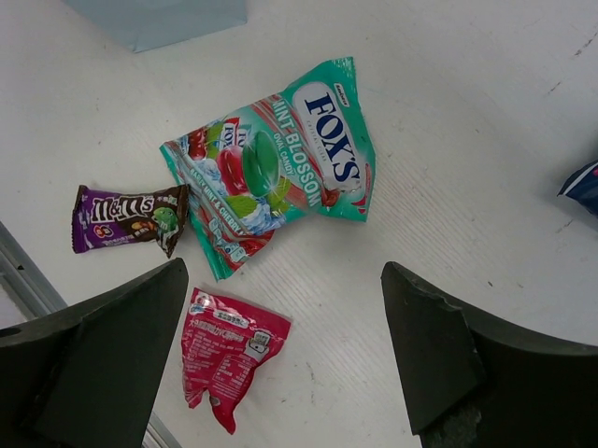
Question: Along the approach direction, how far is the packet at (231, 336) past the fingertips? Give it in inches. A rough figure will do.
Answer: About 2 inches.

Question: how far left-right is the packet at (231, 336) relative to the hand
Give it in inches. A rough figure will do.
Answer: Probably 2 inches to the left.

Question: how far r the fingers from the snack at (108, 218)
Give it in inches. A rough figure will do.
Answer: That's about 9 inches.

